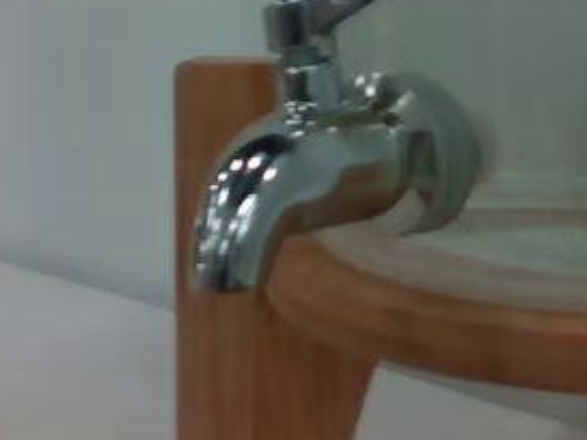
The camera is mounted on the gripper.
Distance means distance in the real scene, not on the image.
From the spot at (169,89) to the spot at (74,16) it is 7.5 cm.
Along the camera's viewing axis, the spot at (169,89) is 61.8 cm out.
The camera's distance to the spot at (486,346) comes out to 25.7 cm.
Looking through the camera, the spot at (257,296) is about 34.0 cm away.
The 3D distance between the spot at (486,346) and the spot at (467,57) comes to 5.8 cm.
